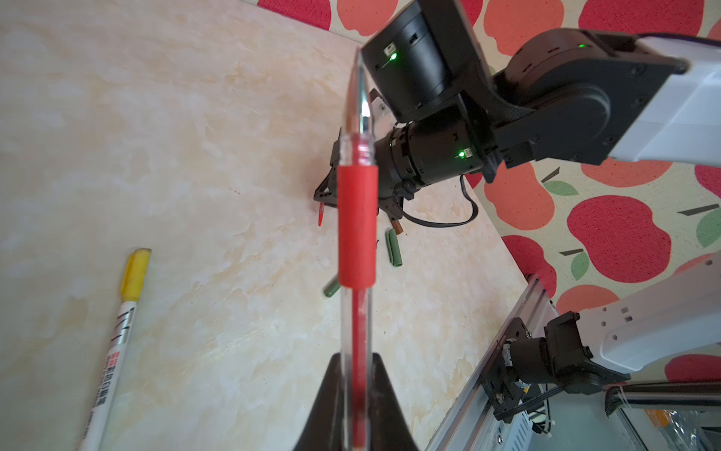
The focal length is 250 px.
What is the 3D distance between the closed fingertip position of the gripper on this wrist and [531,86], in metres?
0.176

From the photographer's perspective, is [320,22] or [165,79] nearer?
[165,79]

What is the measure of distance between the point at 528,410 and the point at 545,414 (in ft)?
0.151

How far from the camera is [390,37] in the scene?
6.16 inches

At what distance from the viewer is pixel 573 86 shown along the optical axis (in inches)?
5.50

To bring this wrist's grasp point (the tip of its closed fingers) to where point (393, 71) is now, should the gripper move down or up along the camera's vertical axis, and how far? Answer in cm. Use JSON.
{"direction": "up", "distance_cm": 14.3}

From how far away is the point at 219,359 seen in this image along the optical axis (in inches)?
8.82

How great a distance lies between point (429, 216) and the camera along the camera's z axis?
0.507 metres

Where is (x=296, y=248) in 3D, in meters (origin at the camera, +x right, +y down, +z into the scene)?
(-0.072, 0.032, 0.312)

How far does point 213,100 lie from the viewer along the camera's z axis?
336mm

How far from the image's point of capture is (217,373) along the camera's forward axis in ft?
0.720

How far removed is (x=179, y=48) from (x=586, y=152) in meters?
0.458

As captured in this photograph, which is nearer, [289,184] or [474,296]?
[289,184]

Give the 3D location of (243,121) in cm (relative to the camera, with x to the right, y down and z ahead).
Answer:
(-15.3, -12.7, 34.8)

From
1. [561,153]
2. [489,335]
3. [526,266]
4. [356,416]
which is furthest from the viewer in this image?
[526,266]

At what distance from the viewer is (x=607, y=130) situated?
0.150 metres

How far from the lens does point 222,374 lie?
22.0cm

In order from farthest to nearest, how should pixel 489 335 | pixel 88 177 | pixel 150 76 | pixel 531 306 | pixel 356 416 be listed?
pixel 531 306
pixel 489 335
pixel 150 76
pixel 88 177
pixel 356 416

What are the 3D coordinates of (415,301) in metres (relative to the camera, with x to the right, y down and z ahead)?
(0.091, 0.117, 0.386)

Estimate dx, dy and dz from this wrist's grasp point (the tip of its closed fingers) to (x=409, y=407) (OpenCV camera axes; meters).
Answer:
(0.067, 0.161, 0.213)

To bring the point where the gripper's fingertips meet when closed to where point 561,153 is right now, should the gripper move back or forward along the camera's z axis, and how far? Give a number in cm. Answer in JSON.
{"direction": "forward", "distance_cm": 6.4}

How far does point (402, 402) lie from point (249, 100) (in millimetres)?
432

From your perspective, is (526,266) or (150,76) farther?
(526,266)

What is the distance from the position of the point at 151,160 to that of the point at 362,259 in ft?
0.975

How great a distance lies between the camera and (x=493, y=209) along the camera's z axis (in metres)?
0.714

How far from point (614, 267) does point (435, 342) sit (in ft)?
1.642

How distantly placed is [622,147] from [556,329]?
1.094 ft
